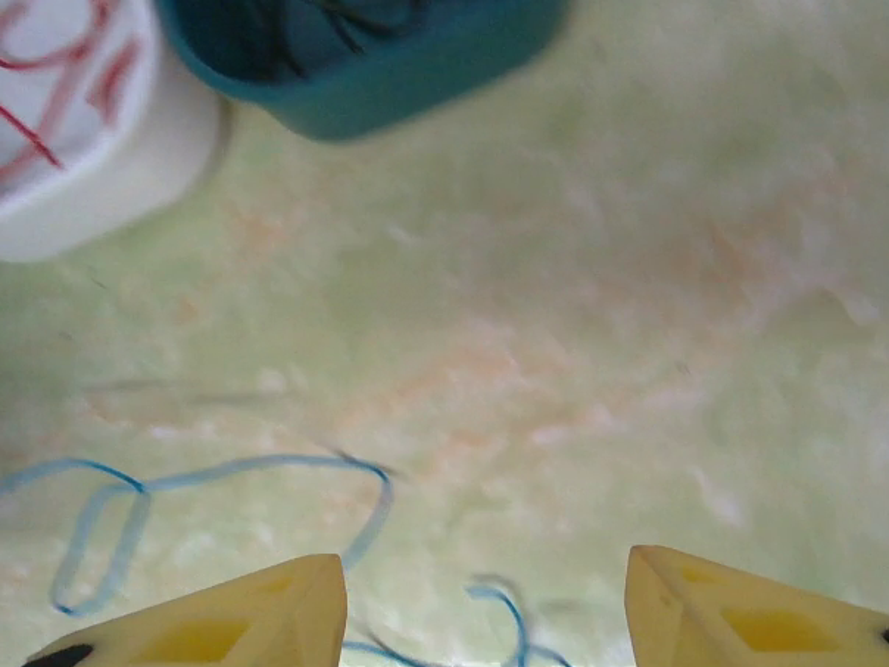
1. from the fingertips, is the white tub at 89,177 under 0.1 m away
No
